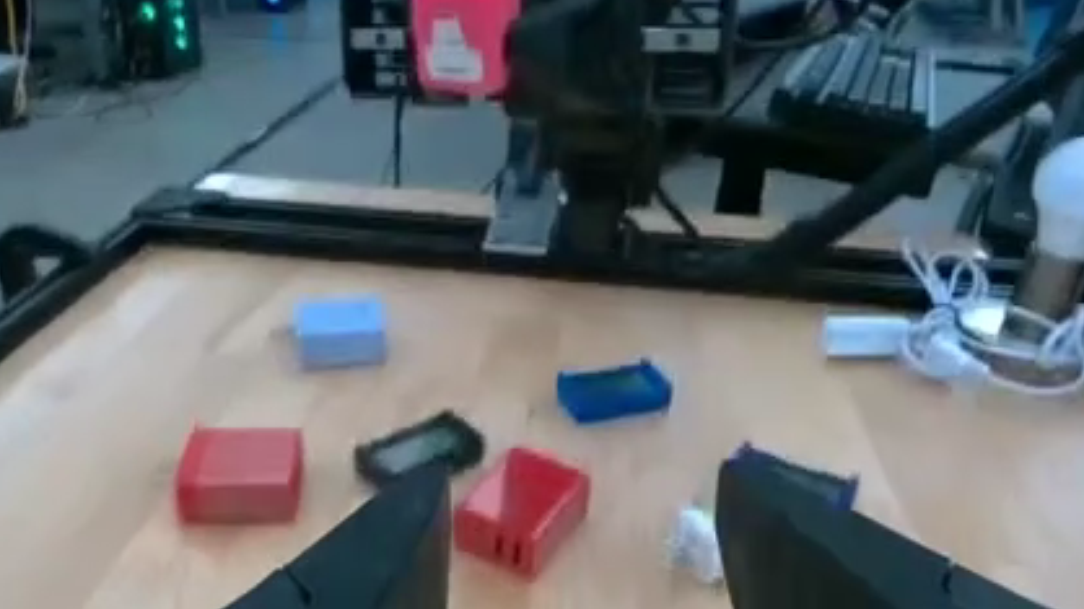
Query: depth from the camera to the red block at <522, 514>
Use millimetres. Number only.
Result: 385
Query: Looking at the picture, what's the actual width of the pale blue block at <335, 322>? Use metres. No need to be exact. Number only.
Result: 0.06
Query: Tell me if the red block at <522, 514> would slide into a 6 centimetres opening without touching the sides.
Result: Yes.
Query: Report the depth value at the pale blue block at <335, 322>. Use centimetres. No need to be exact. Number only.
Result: 54
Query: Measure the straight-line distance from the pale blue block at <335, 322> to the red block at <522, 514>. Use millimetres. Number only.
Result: 214
